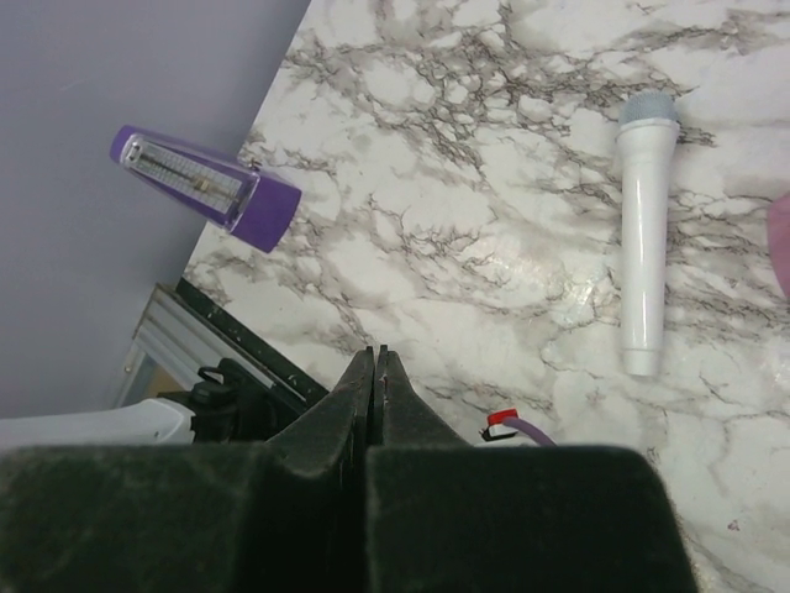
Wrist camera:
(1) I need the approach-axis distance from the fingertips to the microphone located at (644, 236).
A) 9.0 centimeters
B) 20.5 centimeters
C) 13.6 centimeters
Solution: B
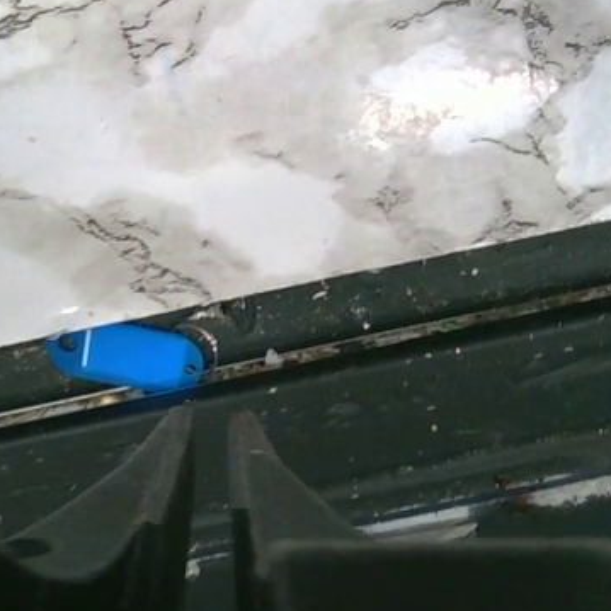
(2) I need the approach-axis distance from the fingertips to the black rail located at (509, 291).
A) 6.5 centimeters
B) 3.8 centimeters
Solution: A
